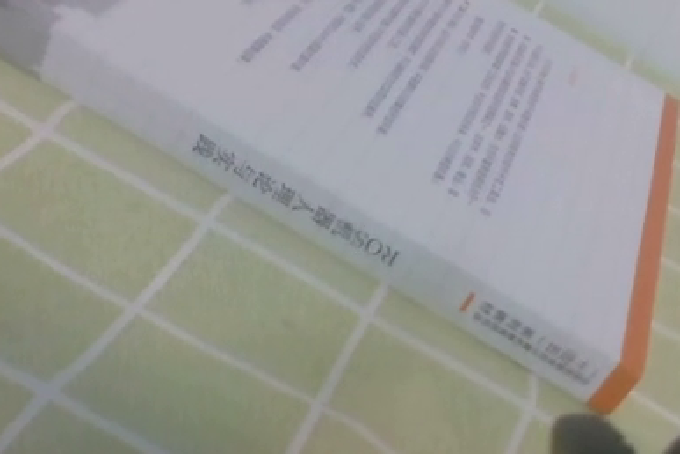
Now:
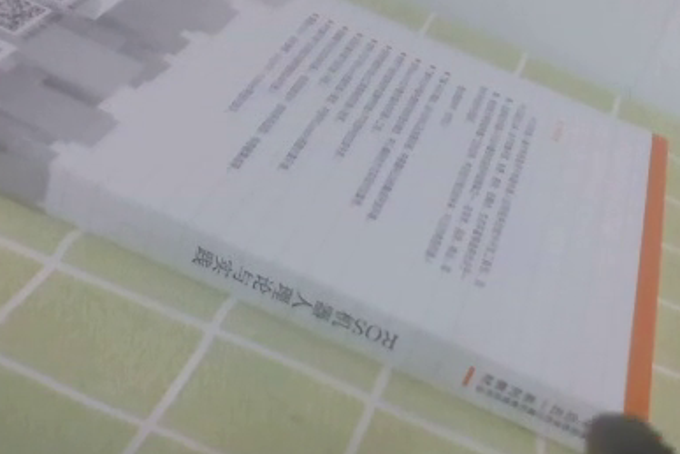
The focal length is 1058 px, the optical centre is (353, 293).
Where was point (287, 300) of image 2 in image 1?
[287, 202]
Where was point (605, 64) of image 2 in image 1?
[621, 20]
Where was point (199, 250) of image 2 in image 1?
[201, 139]
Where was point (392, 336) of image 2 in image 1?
[393, 253]
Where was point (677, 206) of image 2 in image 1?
out of view
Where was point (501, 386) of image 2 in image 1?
[500, 316]
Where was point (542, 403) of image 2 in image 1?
[539, 339]
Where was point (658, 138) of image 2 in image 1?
[670, 98]
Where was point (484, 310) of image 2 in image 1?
[489, 238]
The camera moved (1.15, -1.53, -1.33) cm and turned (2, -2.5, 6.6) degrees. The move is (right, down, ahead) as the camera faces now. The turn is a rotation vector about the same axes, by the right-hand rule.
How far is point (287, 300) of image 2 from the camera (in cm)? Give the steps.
Match in image 1: (287, 202)
Lens distortion: small
Corrected for the turn = (287, 202) rotated by (-2, 2.5, -6.6) degrees = (325, 245)
Parallax in y = 245 − 300 = -55 px
Pixels from centre = 245 − 293 = -48 px
Depth = (focal length × move down − pixels from centre × move ahead) ÷ parallax = (1058 × (-1.53) − (-48) × (-1.33)) ÷ (-55) = (-1618.74 − 63.84) ÷ (-55) = -1682.58 ÷ (-55) = 30.6 cm
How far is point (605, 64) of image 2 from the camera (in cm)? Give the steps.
Match in image 1: (621, 20)
Lens distortion: small
Corrected for the turn = (621, 20) rotated by (-2, 2.5, -6.6) degrees = (637, 25)
Parallax in y = 25 − 64 = -39 px
Pixels from centre = 25 − 293 = -268 px
Depth = (focal length × move down − pixels from centre × move ahead) ÷ parallax = (1058 × (-1.53) − (-268) × (-1.33)) ÷ (-39) = (-1618.74 − 356.44) ÷ (-39) = -1975.18 ÷ (-39) = 50.6 cm
